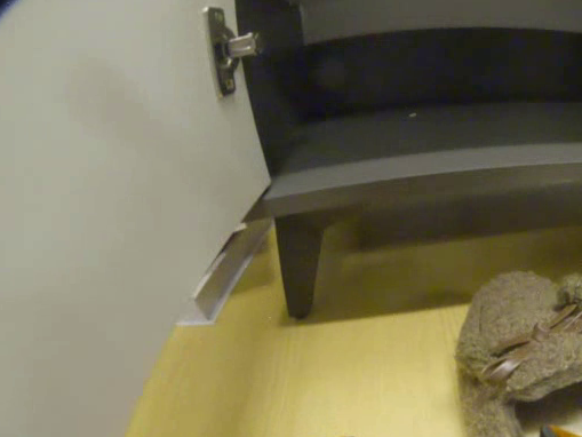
Q1. Tell me if the point at (392, 320) is beyond 20 inches from the camera.
1: Yes
2: No
A1. 2

Q2. What's the range from the camera to the point at (577, 270)?
1: 4.2 inches
2: 9.0 inches
A2. 2

Q3. What is the true 3D distance from the point at (577, 270) to the point at (359, 129)?
1: 9.4 inches
2: 4.8 inches
A3. 1

